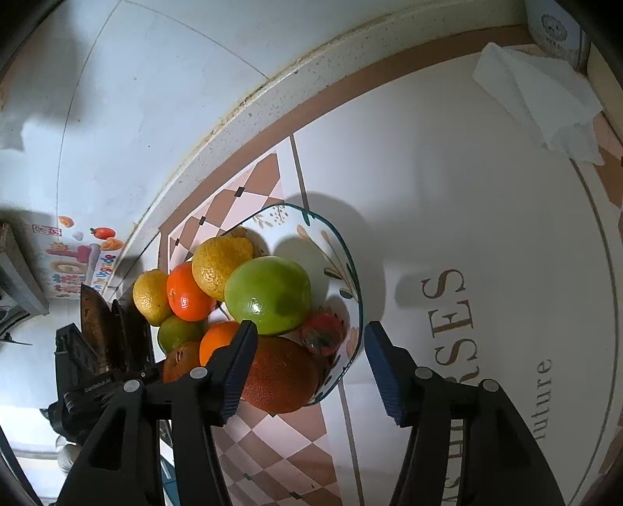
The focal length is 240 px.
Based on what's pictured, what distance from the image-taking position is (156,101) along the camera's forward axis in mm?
169

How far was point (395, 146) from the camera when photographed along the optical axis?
0.160 metres

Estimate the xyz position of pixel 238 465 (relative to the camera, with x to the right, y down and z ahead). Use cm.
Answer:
(-9.6, 26.9, 22.6)

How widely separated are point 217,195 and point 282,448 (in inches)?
12.05

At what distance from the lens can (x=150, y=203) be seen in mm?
338

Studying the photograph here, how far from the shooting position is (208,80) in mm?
172

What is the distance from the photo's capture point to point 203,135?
0.244 m

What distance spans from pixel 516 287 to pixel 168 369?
0.948ft

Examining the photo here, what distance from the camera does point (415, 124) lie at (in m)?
0.151

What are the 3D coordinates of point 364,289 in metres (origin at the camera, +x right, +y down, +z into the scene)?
(0.038, 0.018, 0.166)

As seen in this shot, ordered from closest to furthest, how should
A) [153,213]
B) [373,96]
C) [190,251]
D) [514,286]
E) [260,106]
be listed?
[514,286] < [373,96] < [260,106] < [190,251] < [153,213]

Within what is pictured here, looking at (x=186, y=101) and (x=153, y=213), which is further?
(x=153, y=213)

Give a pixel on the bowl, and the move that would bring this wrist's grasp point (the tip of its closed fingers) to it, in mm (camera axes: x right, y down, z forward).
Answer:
(339,237), offset (17, -53, 18)

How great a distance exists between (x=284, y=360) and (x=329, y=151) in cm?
17.0

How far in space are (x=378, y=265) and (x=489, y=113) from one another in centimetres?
15.1

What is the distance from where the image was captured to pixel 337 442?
0.524 feet

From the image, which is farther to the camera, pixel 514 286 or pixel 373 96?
pixel 373 96

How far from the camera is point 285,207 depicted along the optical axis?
178mm
